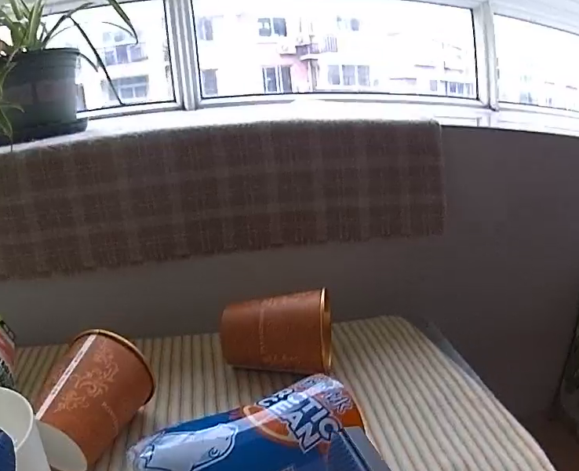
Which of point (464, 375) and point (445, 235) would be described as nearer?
point (464, 375)

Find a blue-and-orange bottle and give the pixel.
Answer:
(243, 461)

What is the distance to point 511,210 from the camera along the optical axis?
0.561m

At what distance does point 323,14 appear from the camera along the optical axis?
4.019ft

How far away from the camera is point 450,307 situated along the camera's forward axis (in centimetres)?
57.4

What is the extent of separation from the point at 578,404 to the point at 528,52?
3.914ft

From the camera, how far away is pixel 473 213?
547 millimetres

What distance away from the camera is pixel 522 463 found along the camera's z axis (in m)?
0.274

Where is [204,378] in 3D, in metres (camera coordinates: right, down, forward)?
(-0.068, 0.118, 0.381)

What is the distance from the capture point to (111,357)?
0.296m

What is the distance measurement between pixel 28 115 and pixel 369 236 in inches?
16.73

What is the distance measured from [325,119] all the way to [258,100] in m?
0.780

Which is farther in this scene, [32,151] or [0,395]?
[32,151]

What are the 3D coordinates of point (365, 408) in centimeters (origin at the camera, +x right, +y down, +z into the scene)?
(6.2, 12.7, 34.7)

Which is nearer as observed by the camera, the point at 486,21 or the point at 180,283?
the point at 180,283

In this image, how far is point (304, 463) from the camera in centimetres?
23.4

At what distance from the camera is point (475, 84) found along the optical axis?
138.4 cm

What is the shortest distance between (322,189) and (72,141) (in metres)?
0.251
